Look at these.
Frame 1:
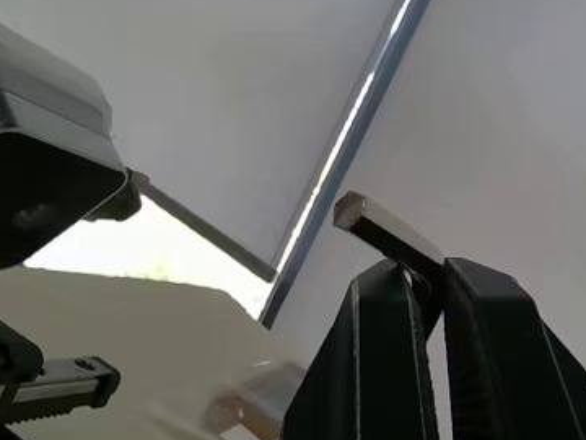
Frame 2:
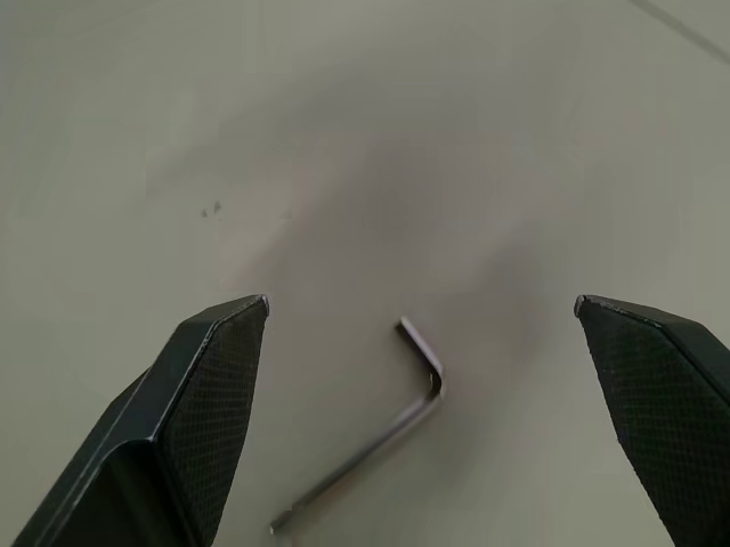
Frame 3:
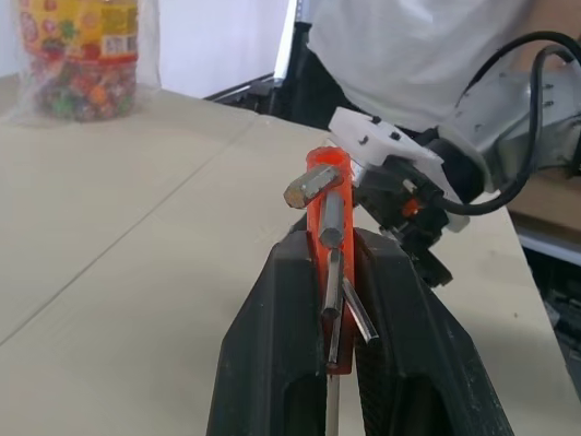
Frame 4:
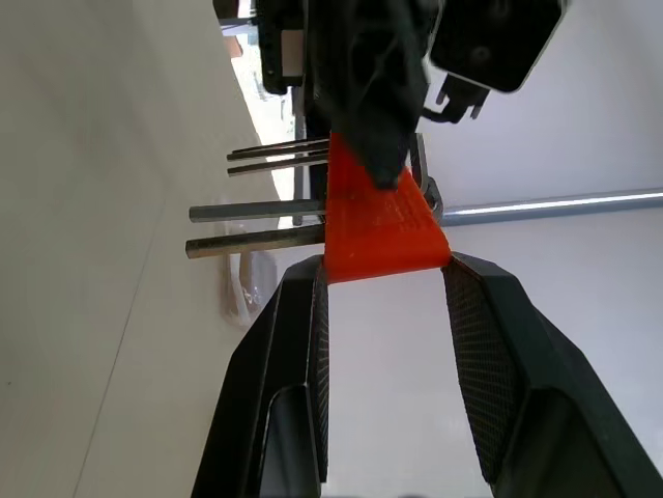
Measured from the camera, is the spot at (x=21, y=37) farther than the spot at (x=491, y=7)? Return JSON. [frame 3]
{"answer": false}
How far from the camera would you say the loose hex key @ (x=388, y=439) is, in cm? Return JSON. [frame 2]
{"answer_cm": 13.0}
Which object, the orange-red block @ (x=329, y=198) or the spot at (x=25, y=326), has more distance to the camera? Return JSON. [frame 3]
{"answer": "spot at (x=25, y=326)"}
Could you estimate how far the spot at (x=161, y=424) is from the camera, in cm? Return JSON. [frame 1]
{"answer_cm": 50.8}
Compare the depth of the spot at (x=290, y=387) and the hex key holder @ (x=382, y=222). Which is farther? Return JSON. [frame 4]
{"answer": "hex key holder @ (x=382, y=222)"}
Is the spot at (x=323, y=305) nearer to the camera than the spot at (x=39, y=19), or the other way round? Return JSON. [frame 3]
{"answer": "spot at (x=323, y=305)"}
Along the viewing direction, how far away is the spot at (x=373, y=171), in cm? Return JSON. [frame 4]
{"answer_cm": 10.3}
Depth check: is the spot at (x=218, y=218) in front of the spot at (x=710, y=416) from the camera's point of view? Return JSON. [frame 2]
{"answer": false}
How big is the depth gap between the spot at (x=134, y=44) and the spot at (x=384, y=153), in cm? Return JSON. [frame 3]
{"answer_cm": 38.0}
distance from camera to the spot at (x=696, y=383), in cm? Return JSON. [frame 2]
{"answer_cm": 6.5}
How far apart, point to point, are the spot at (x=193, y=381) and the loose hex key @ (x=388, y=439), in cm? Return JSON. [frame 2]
{"answer_cm": 8.0}
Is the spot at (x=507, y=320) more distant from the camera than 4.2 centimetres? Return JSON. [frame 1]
{"answer": true}
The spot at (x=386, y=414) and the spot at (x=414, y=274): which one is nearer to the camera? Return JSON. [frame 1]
{"answer": "spot at (x=386, y=414)"}
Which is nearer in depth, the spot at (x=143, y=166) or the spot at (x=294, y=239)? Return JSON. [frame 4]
{"answer": "spot at (x=294, y=239)"}
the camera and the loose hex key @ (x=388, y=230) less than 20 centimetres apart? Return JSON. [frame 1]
{"answer": true}
